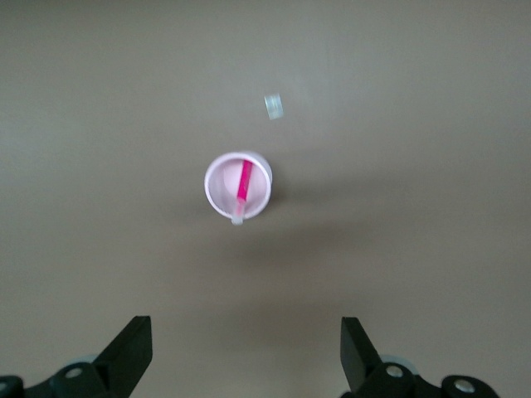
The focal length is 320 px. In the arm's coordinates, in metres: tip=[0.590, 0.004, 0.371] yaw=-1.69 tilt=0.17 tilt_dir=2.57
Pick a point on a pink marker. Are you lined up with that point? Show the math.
Pink marker: pixel (242, 206)
Going straight down, the gripper lands at: (278, 186)
Offset right in the picture ~ -0.051 m
Offset up in the picture ~ -0.021 m
Picture right, in the arm's axes = (cos(yaw), sin(yaw)) = (cos(-1.69), sin(-1.69)) = (-0.119, -0.993)
Picture up, in the arm's axes = (-sin(yaw), cos(yaw)) = (0.993, -0.119)
Move = offset right * picture right + offset up * picture up = -0.051 * (-0.119, -0.993) + (-0.021) * (0.993, -0.119) = (-0.015, 0.053) m
Goal = tip + move = (0.590, 0.004) + (-0.015, 0.053) = (0.575, 0.057) m
Length of the move = sqrt((-0.015)**2 + 0.053**2) = 0.055 m
Lined up (within 0.02 m)? 0.055 >= 0.02, so no
